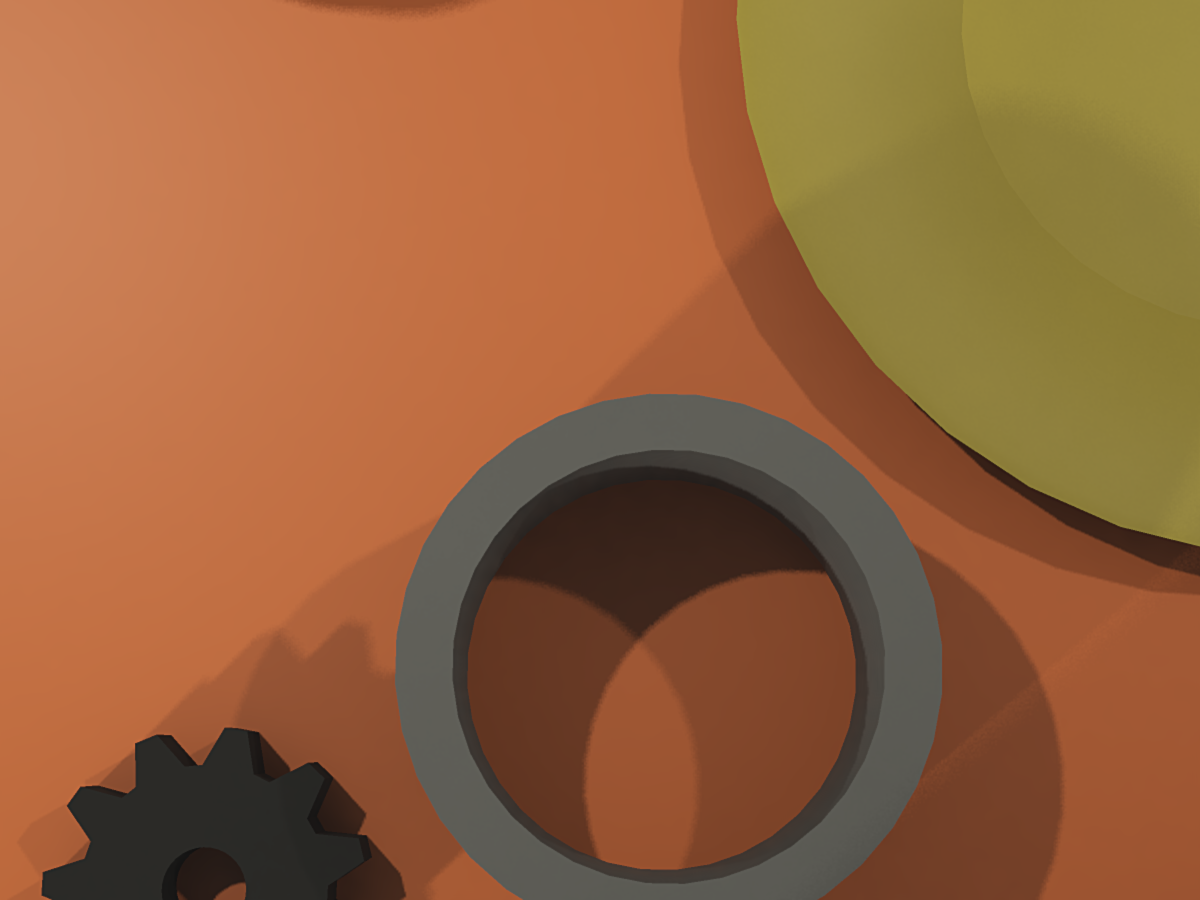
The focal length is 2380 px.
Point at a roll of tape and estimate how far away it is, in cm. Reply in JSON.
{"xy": [751, 473], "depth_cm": 43.0}
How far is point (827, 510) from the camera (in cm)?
42.1
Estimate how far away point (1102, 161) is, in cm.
47.4
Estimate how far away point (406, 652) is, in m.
0.418
